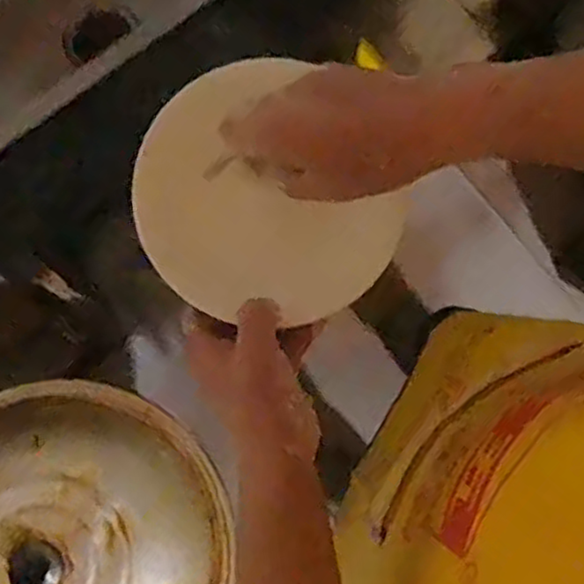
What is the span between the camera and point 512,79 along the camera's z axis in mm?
414

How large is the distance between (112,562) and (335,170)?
0.554 meters

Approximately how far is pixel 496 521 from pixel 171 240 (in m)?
0.264

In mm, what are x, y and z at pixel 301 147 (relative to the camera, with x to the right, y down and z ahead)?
(6, -86, 419)

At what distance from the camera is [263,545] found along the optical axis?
421 millimetres

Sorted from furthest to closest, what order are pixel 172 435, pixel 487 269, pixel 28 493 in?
pixel 487 269
pixel 172 435
pixel 28 493

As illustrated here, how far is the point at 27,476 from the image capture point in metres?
0.775

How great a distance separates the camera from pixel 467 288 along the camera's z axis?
1.546m

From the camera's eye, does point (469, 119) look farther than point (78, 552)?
No

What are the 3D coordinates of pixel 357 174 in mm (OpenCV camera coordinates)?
(39, -70, 426)

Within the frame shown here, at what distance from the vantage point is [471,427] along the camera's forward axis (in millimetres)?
478

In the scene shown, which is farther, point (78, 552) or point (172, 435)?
point (172, 435)

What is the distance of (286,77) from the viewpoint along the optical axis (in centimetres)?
47.1

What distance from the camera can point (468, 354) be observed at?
2.504 feet

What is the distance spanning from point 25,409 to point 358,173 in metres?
0.582

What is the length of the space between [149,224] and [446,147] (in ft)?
0.640

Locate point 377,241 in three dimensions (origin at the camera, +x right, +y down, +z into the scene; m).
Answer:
(0.062, -0.036, 0.509)

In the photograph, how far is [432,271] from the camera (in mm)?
1552

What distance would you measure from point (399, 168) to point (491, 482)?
0.626 ft

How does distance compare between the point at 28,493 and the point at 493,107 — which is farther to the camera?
the point at 28,493

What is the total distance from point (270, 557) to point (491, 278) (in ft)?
3.965

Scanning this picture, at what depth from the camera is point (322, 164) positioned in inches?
16.64

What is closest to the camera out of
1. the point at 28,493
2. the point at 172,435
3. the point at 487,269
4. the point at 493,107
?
the point at 493,107
